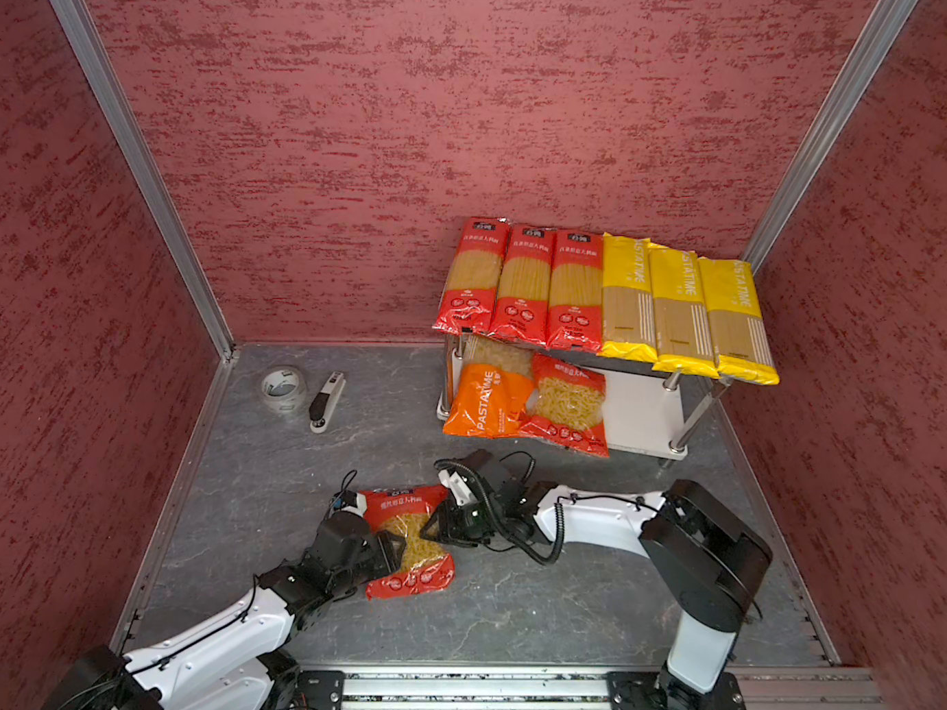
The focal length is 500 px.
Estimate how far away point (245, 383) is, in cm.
116.0
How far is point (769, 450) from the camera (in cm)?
102.1
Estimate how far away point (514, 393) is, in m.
1.008
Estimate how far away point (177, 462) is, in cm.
106.3
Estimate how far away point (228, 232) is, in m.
1.023
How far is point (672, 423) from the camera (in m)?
1.017
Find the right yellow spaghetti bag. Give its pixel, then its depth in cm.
(740, 339), 73.6 cm
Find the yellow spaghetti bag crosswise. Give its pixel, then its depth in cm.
(629, 307), 78.0 cm
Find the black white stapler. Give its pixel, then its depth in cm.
(323, 404), 105.6 cm
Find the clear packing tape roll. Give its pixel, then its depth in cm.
(283, 387), 114.2 cm
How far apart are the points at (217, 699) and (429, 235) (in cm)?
84.3
